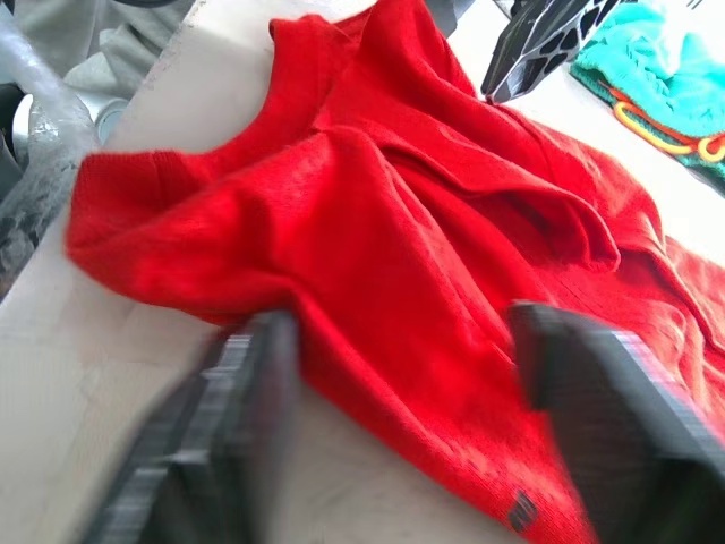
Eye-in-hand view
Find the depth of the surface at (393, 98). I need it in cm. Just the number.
17
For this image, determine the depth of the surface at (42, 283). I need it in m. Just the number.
0.09
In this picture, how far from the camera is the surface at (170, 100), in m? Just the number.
0.14
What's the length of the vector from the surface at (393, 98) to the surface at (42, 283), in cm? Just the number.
13
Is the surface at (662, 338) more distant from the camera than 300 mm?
no
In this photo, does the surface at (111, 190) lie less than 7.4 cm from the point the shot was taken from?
no
